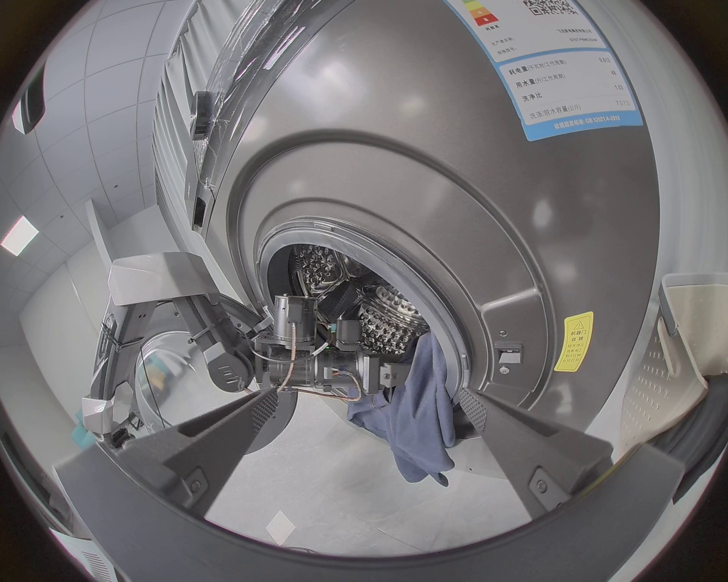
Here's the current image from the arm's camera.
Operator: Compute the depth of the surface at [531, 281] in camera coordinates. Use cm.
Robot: 9.2 centimetres.
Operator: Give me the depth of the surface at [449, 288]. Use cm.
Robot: 13.3 centimetres.
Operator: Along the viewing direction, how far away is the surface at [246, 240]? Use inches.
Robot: 10.1 inches.
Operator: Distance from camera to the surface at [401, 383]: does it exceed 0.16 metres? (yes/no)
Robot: Yes.
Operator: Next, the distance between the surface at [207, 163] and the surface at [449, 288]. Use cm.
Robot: 30.2 centimetres.
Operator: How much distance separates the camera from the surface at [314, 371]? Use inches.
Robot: 9.0 inches.
